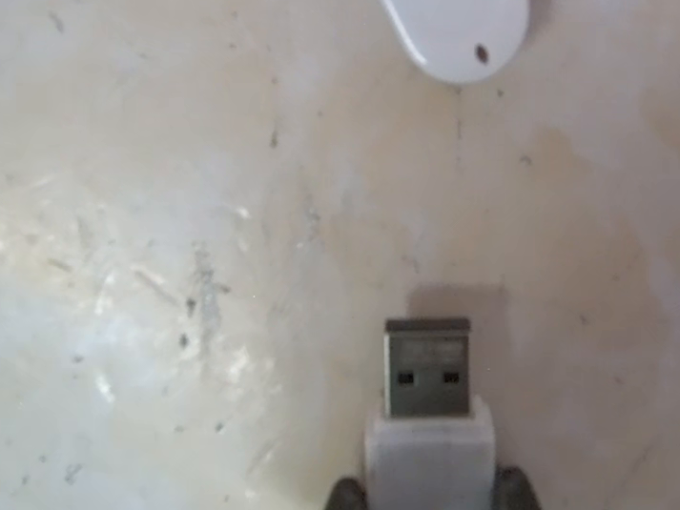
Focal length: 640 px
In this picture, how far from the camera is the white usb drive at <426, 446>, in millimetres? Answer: 95
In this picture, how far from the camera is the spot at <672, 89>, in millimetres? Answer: 79
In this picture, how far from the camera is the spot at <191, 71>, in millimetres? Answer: 88
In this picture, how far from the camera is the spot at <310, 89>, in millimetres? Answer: 86
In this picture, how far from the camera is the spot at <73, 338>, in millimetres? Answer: 104
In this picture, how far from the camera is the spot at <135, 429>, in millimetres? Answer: 108
